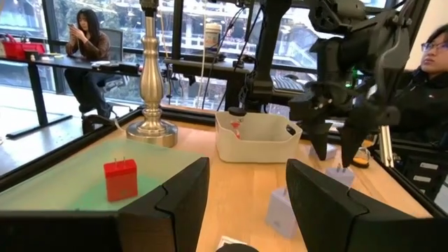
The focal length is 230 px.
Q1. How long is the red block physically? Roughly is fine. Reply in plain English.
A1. The longest measurement of the red block is around 64 mm.

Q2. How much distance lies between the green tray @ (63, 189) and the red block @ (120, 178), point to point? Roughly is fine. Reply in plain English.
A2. The direct distance between the green tray and the red block works out to 82 mm.

